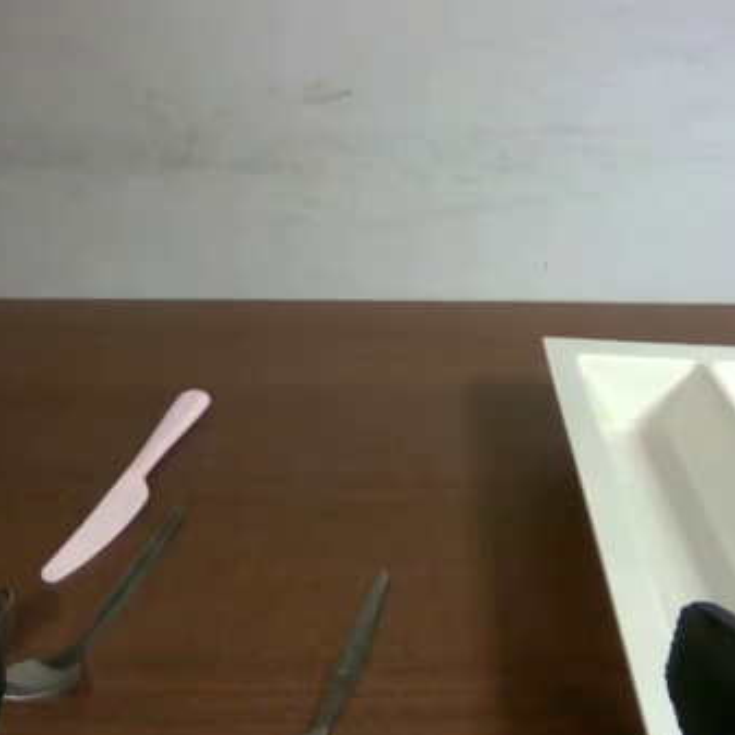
Along the gripper's pointing direction, the spoon at 44,677 lies ahead of the fingertips by 131 mm.
Distance from the claw tips to the pink knife is estimated at 308 mm.
The off-center distance of the spoon at 44,677 from the gripper centerline is 117 mm left.
Depth-wise, along the approach, the utensil handle at 190,404 lies in front of the fingers by 337 mm.
To line up with the utensil handle at 190,404, the gripper must shift left.
